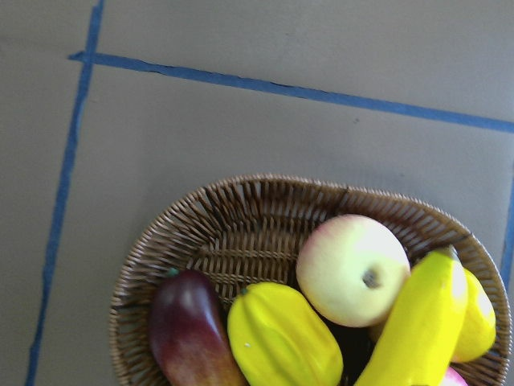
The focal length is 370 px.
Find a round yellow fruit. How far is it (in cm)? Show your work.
Location: (477, 335)
Opposite edges: (472, 359), (482, 286)
Apparent size = √((482 - 472)² + (359 - 286)²) = 74 px
True size ≈ 5.3 cm
Distance from the camera = focal length × true size / apparent size = 370 × 5.3 / 74 = 26.5 cm
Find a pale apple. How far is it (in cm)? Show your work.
Location: (352, 264)
Opposite edges: (325, 316), (377, 221)
Apparent size = √((377 - 325)² + (316 - 221)²) = 108 px
True size ≈ 7.8 cm
Distance from the camera = focal length × true size / apparent size = 370 × 7.8 / 108 = 26.7 cm
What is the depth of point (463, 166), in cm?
34.0
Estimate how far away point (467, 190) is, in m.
0.34
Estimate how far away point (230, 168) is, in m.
0.33
